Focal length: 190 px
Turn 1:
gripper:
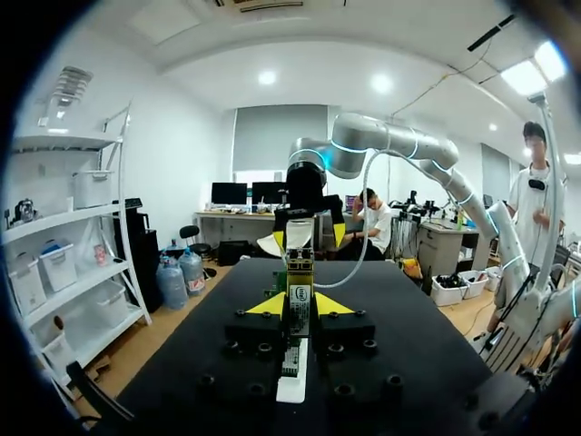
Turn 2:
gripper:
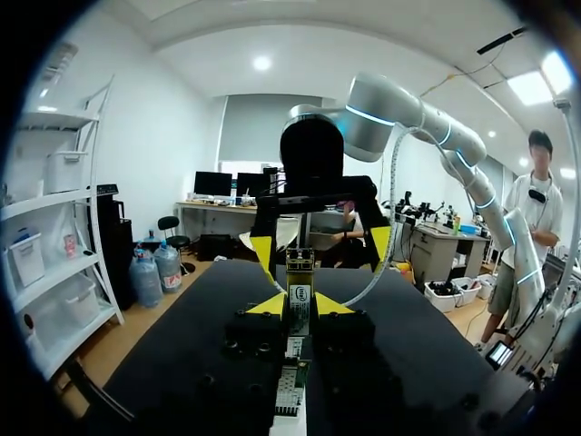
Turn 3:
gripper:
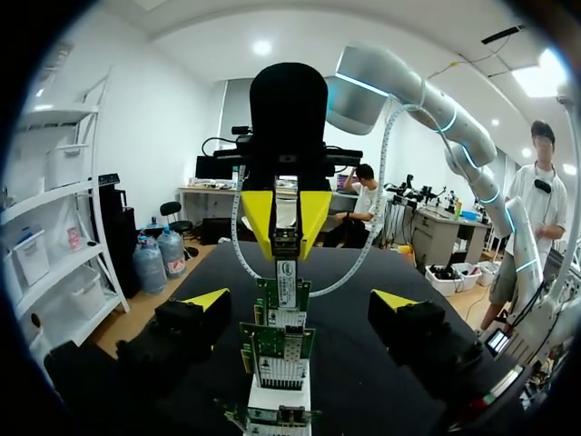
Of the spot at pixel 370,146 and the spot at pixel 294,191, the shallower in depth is the spot at pixel 294,191.
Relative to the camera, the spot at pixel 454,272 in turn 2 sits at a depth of 5.4 feet.
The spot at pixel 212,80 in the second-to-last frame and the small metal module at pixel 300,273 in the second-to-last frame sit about 10.3 feet from each other.
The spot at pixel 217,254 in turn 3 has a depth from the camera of 1.9 feet.
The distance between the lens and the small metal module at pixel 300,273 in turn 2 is 0.3 feet.
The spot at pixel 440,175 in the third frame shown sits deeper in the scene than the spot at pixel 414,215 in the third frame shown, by 2.5 feet.
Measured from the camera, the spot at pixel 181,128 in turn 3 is 6.7 feet away.
